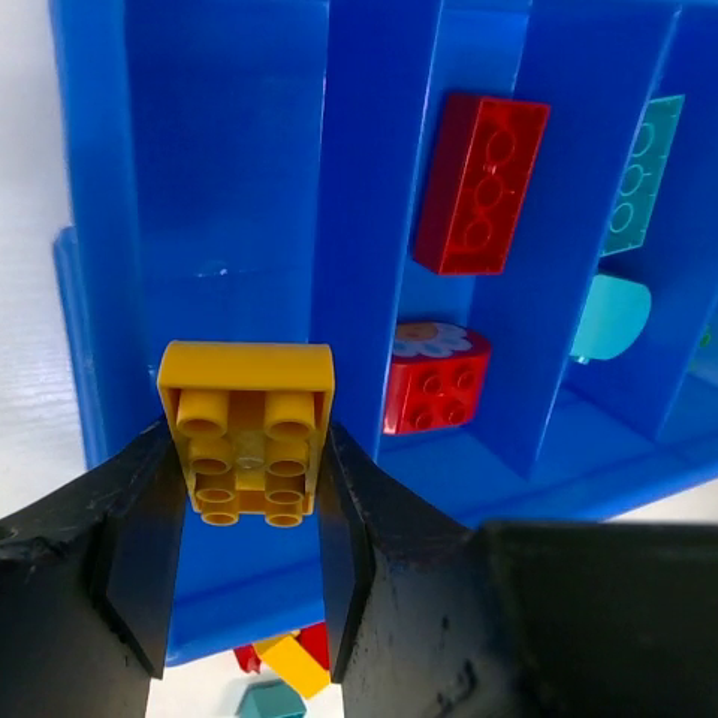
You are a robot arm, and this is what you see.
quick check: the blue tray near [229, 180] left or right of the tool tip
left
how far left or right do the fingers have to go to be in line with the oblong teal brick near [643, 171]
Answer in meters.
0.159 m right
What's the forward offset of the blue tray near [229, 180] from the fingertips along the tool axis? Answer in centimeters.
around 9.4 cm
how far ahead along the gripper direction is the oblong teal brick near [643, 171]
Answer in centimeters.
around 13.6 cm
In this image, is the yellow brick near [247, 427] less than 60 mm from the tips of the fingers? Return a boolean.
true
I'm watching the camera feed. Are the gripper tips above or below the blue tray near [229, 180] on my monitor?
below
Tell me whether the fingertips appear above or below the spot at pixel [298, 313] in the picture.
below
